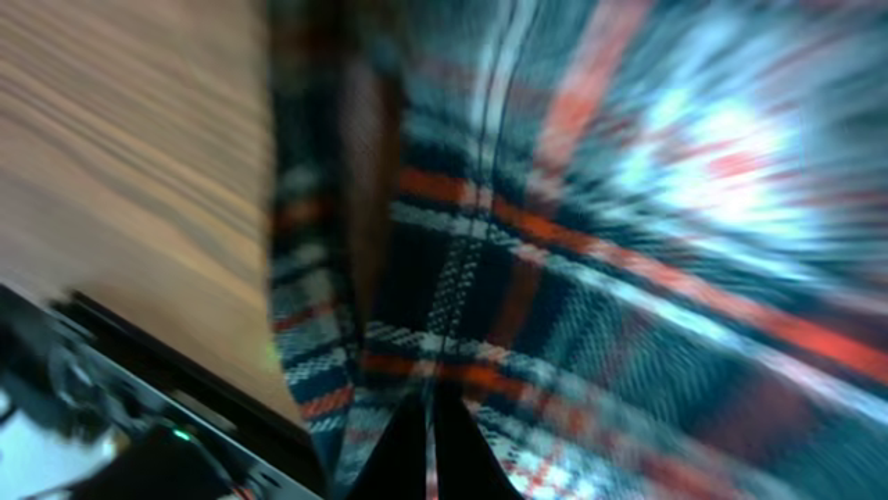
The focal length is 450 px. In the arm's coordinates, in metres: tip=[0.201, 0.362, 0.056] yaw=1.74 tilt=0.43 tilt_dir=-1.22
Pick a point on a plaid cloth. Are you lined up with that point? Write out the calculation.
Plaid cloth: pixel (633, 278)
Spot straight below the gripper: (523, 266)
Offset right in the picture: about 0.033 m
Offset up in the picture: about 0.004 m
Picture right, in the arm's axes = (cos(yaw), sin(yaw)) = (cos(1.74), sin(1.74)) = (-0.168, 0.986)
Picture up, in the arm's axes = (-sin(yaw), cos(yaw)) = (-0.986, -0.168)
Move = offset right * picture right + offset up * picture up = 0.033 * (-0.168, 0.986) + 0.004 * (-0.986, -0.168) = (-0.009, 0.032) m
New position = tip + move = (0.201, 0.362) + (-0.009, 0.032) = (0.192, 0.394) m
Length of the move = sqrt((-0.009)^2 + 0.032^2) = 0.033 m
Lined up (within 0.02 m)? 0.033 >= 0.02, so no
